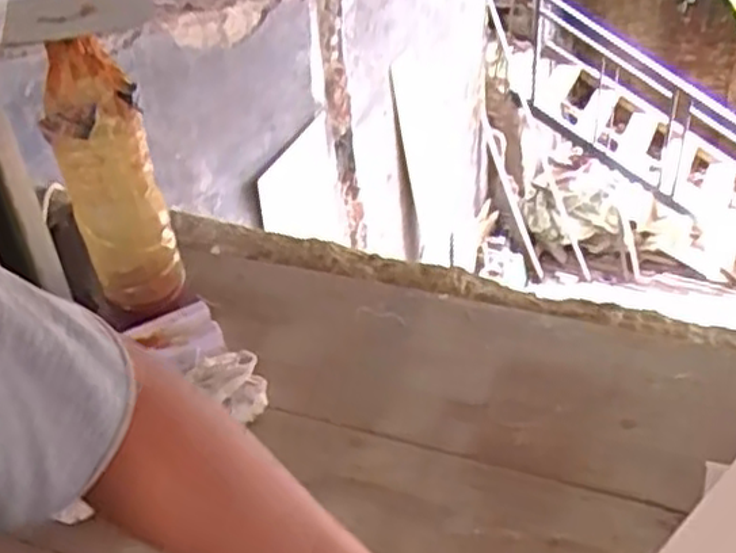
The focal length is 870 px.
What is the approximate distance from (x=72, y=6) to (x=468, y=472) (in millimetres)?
519

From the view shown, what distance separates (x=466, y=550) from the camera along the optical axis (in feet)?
2.184

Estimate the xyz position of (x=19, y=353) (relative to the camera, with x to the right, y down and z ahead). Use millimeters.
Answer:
(-139, 31, 349)

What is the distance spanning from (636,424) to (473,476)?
0.148 m

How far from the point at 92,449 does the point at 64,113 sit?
45.0cm

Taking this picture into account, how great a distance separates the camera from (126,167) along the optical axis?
82.3 centimetres

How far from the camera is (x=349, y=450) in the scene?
76.7cm

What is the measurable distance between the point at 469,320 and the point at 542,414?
5.63 inches

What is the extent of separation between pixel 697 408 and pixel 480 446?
198 mm

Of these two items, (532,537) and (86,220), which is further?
(86,220)

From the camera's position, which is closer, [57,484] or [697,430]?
[57,484]

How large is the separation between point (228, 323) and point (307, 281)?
0.361 feet

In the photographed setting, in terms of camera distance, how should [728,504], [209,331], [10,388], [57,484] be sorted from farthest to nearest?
1. [209,331]
2. [728,504]
3. [57,484]
4. [10,388]

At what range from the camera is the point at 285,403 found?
80.3cm

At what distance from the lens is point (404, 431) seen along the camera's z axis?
2.536 feet

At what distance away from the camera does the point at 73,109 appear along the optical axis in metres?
0.767

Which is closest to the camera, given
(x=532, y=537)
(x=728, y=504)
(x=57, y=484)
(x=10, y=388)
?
(x=10, y=388)

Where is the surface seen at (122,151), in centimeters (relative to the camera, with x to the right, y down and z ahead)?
(-22.7, -11.6, 81.2)

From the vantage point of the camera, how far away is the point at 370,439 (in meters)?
0.773

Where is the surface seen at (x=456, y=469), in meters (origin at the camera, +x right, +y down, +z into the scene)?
(0.075, 0.165, 0.735)

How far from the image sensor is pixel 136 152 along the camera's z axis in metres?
0.821

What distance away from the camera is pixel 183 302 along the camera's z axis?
3.001 ft

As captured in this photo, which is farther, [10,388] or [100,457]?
[100,457]
